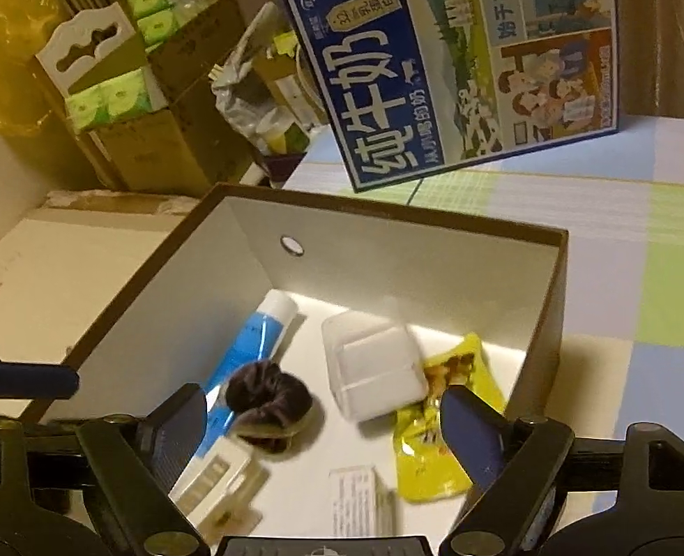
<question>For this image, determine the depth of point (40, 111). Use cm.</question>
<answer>120.4 cm</answer>
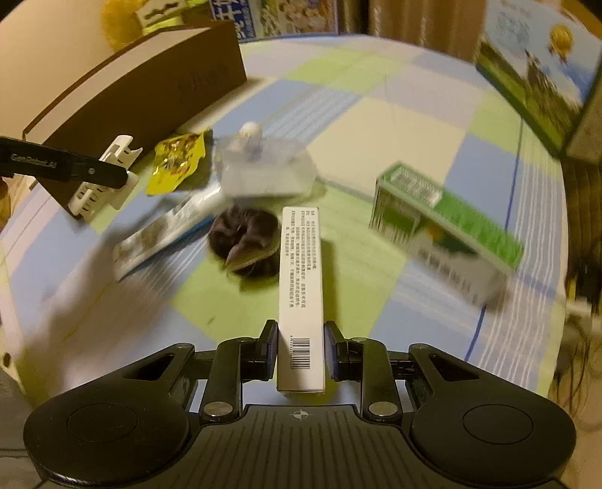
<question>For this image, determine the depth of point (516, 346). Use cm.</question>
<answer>16.3 cm</answer>
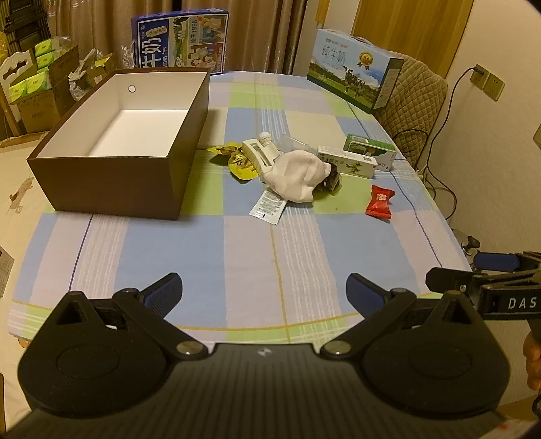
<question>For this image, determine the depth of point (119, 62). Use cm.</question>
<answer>133.0 cm</answer>
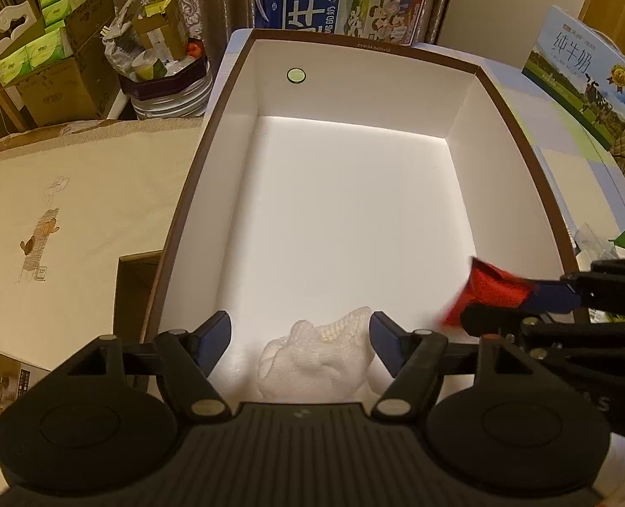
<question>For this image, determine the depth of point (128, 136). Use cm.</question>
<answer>70.0 cm</answer>
